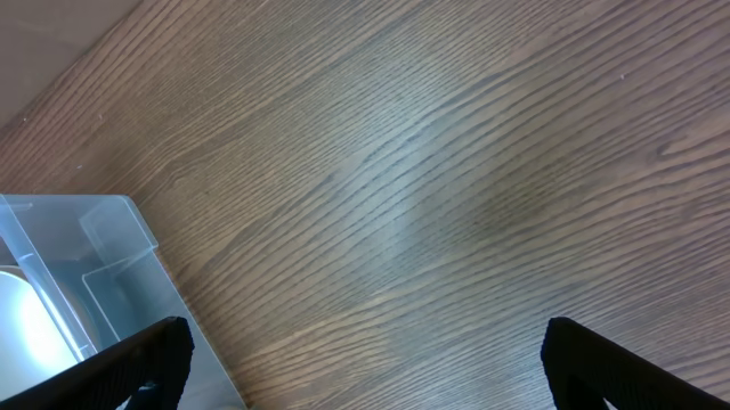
Q: What's the distance to pixel [424, 361] from the camera position (centimeters)? Roughly is fine. Tell me briefly.
A: It's about 35 centimetres away.
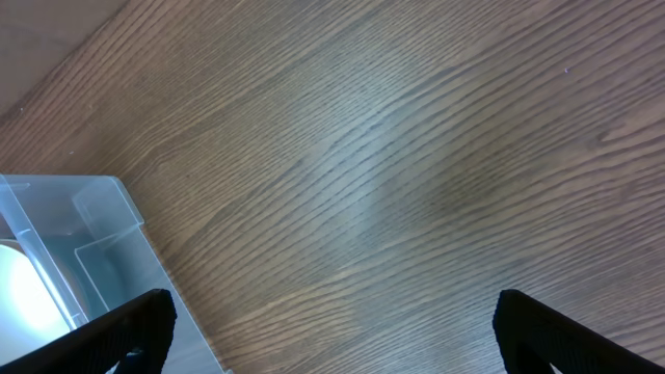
Q: What's the distance to pixel [322, 223] from the camera position (centimeters)? Roughly is fine. Tell me briefly.
A: It's about 35 centimetres away.
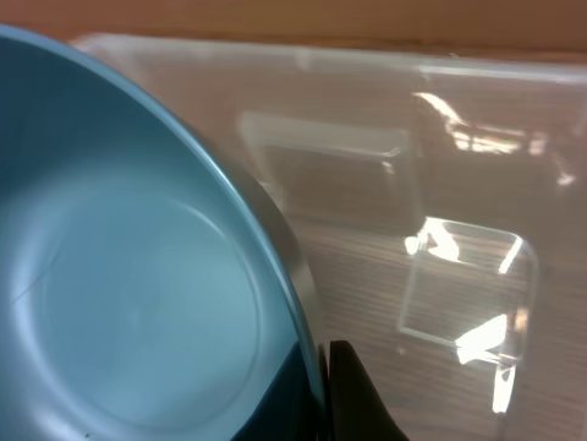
Q: What's the distance to pixel [175, 23] from the camera position (centimeters)? Roughly is fine. Tell me briefly.
A: It's about 38 centimetres away.
